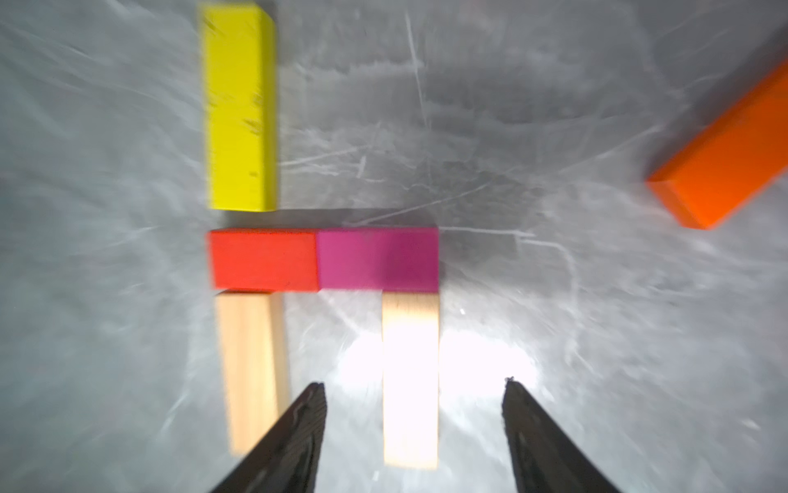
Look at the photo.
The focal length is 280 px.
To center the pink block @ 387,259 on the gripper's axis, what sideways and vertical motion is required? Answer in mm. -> Move the gripper 8 mm left and 20 mm up.
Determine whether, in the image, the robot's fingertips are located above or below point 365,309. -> The robot's fingertips appear below point 365,309 in the image.
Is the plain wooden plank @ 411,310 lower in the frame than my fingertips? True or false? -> False.
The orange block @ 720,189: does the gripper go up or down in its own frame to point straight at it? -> It's up.
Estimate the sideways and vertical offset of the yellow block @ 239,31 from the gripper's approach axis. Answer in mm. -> It's 77 mm left and 112 mm up.
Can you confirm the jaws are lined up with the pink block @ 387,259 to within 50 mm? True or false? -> True
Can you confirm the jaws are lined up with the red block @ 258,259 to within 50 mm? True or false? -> False
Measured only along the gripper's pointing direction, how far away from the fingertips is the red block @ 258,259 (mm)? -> 59 mm more.
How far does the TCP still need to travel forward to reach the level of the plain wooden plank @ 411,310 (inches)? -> Roughly 1.9 in ahead of the tips.
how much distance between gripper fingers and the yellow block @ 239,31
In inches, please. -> Roughly 6.5 in.
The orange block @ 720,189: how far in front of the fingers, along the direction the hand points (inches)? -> 2.0 in.
